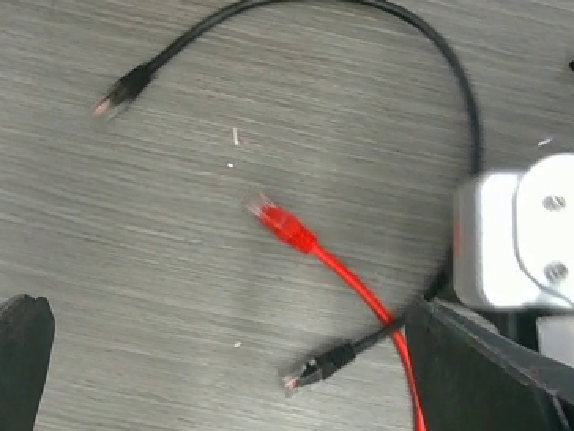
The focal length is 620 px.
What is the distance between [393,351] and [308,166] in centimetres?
11.5

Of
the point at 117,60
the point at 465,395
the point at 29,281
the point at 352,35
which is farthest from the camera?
the point at 352,35

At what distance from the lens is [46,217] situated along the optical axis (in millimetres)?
336

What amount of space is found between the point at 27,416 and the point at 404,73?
31.2 cm

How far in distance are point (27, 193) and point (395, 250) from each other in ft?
0.691

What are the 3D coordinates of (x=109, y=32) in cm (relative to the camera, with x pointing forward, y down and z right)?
(36.1, -10.8, -10.5)

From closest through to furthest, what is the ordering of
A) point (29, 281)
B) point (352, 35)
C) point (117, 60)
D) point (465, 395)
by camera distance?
point (465, 395)
point (29, 281)
point (117, 60)
point (352, 35)

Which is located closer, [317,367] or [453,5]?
[317,367]

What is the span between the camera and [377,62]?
38.1 cm

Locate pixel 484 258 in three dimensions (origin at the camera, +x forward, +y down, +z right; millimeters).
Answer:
(180, 12, 56)

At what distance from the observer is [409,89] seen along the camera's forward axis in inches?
14.98

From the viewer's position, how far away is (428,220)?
36.7 centimetres

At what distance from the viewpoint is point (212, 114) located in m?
0.360

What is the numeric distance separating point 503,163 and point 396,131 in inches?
2.65

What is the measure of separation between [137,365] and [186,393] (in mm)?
31

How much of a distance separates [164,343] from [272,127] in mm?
138

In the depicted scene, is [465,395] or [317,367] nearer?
[465,395]

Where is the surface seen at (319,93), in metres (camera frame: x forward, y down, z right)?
(0.372, -0.072, 0.019)

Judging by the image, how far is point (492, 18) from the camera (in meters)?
0.397

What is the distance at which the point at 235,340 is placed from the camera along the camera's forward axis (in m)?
0.339

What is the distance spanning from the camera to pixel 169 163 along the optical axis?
13.83 inches

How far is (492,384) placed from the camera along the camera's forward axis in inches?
4.02

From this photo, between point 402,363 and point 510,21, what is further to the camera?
point 510,21
